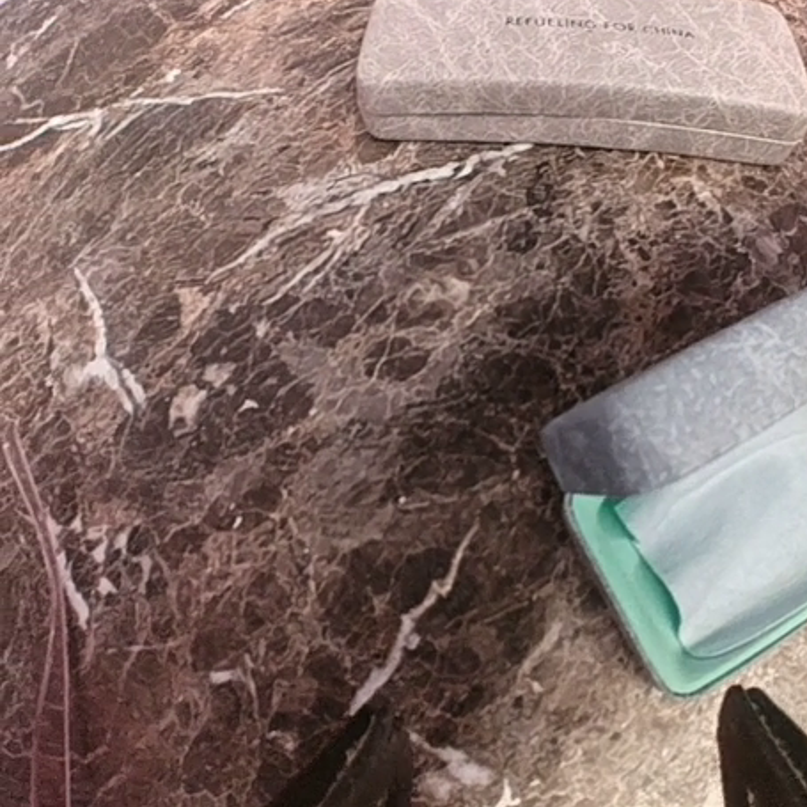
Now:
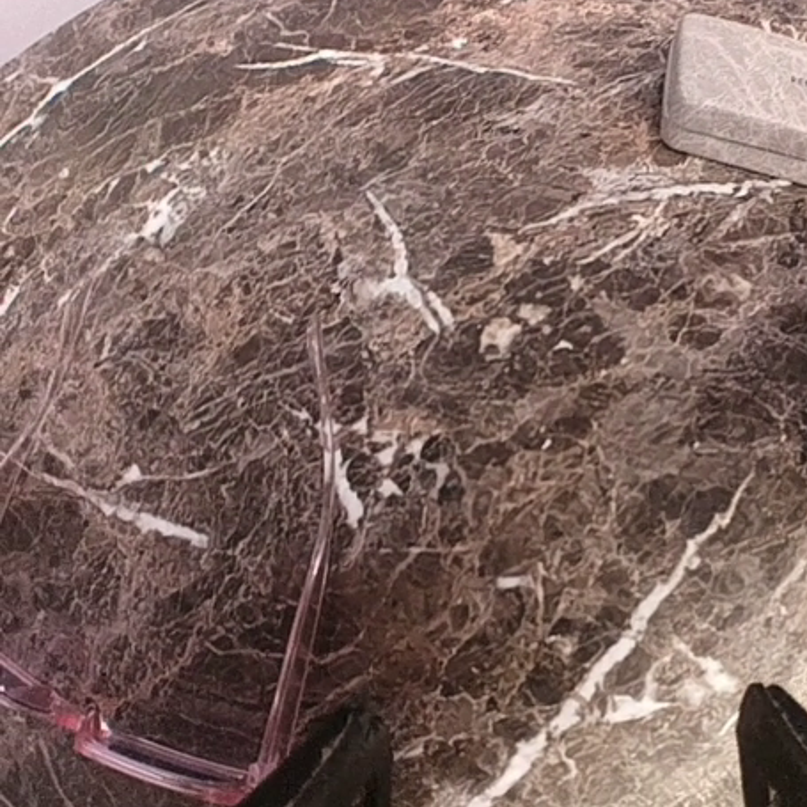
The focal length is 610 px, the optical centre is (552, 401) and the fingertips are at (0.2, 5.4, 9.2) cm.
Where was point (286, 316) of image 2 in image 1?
[13, 418]
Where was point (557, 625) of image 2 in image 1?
[274, 720]
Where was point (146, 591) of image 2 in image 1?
out of view
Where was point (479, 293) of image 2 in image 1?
[168, 361]
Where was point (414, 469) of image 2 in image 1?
[123, 564]
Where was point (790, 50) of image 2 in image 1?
out of view
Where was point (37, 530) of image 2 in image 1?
out of view
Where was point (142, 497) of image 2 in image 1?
out of view
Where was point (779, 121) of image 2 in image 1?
[480, 76]
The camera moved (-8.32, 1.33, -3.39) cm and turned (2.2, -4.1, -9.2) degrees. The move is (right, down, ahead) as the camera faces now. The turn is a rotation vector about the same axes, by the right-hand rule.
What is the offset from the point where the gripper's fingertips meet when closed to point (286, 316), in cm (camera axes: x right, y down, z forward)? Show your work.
Same point in image 1: (13, 418)
Lens distortion: too large to triangulate
Depth by eye ≈ 20.6 cm
Right of the camera ≈ -9.7 cm
Down from the camera ≈ -3.1 cm
From the fingertips = (right, down, depth) − fingertips = (-9.7, -3.1, 20.6) − (0.2, 5.4, 9.2) = (-9.9, -8.5, 11.4) cm
Between the fingers? no
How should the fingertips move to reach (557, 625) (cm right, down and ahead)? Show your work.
Same point in image 1: (274, 720)
Lens distortion: too large to triangulate
Depth by eye ≈ 18.0 cm
Right of the camera ≈ 0.2 cm
Down from the camera ≈ 6.9 cm
From the fingertips = (right, down, depth) − fingertips = (0.2, 6.9, 18.0) − (0.2, 5.4, 9.2) = (0.0, 1.5, 8.8) cm
Between the fingers? no
